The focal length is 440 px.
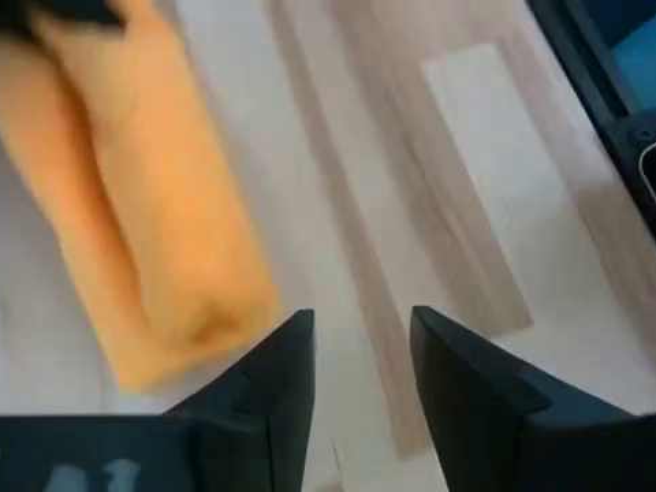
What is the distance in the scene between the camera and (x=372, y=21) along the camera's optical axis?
16.9 cm

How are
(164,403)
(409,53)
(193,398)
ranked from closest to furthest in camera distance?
(193,398), (164,403), (409,53)

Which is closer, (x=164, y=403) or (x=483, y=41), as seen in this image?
(x=164, y=403)

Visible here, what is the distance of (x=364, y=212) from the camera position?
0.15m

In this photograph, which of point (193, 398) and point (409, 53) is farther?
point (409, 53)

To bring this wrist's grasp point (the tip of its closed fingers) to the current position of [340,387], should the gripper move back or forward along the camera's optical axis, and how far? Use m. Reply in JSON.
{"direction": "forward", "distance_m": 0.027}

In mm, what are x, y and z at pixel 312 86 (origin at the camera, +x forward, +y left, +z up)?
(162, 6, 58)

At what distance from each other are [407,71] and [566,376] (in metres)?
0.12

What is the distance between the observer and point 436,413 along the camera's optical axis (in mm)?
88

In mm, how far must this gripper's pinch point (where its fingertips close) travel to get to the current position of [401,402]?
41

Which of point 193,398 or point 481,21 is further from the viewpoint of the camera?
point 481,21

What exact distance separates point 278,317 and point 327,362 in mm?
21

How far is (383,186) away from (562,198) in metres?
0.06

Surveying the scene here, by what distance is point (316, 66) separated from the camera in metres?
0.16

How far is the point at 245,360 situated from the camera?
76 mm

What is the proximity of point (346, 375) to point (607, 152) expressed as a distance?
12.1cm

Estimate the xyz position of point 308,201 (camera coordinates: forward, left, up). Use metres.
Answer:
(0.151, 0.007, 0.015)

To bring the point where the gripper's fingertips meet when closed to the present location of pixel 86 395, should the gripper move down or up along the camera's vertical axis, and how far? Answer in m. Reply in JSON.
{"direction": "down", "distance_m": 0.026}

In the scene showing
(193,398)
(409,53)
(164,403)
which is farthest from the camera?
(409,53)

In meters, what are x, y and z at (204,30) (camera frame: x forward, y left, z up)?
(0.167, 0.047, 0.082)

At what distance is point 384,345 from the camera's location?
0.14 meters

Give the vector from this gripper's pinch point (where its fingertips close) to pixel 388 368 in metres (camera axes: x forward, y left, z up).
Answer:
(0.029, -0.011, -0.018)

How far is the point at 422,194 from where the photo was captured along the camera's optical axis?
0.15 metres

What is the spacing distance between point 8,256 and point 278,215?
3.58 inches

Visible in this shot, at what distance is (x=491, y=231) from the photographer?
0.491 feet

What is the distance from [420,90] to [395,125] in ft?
0.06

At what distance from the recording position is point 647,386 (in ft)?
0.46
